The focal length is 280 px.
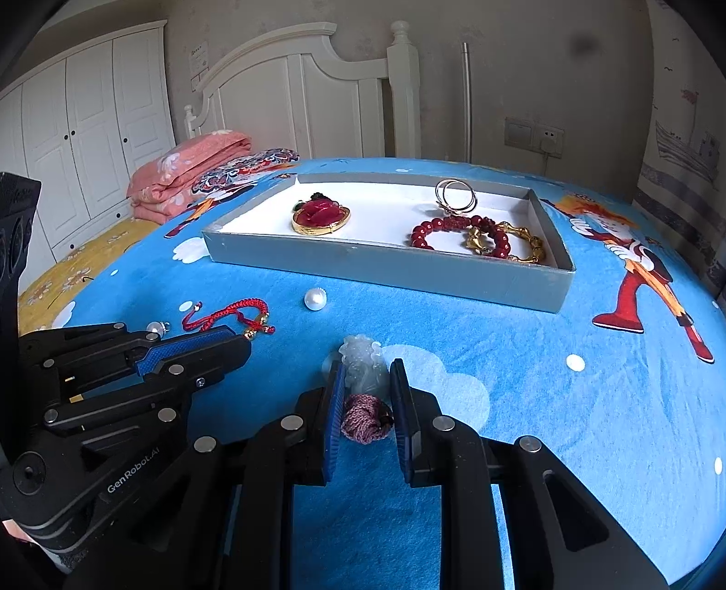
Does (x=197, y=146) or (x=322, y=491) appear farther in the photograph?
(x=197, y=146)

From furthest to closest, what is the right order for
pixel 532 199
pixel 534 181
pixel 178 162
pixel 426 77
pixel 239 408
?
pixel 178 162 → pixel 426 77 → pixel 534 181 → pixel 532 199 → pixel 239 408

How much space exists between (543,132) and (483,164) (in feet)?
0.72

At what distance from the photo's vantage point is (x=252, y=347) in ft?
0.51

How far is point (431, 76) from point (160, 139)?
2042mm

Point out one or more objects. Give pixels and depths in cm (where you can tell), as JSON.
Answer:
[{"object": "gold bracelet", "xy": [537, 248]}, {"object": "pale carved pendant", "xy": [362, 365], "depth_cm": 12.0}]

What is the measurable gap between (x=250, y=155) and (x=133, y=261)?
757 millimetres

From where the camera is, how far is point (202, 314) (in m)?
0.18

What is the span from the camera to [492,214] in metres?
0.27

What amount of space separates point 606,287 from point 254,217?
34.5 cm

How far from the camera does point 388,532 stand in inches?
2.93

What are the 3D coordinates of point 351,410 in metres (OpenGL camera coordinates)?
(-0.005, -0.046, -0.105)

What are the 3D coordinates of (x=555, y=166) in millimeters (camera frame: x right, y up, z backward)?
(542, 368, -603)

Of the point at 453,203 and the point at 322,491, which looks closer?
the point at 322,491

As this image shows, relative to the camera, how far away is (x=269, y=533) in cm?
3.9

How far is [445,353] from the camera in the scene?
14.0 centimetres

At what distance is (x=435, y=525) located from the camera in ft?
0.24

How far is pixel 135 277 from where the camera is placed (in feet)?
0.82
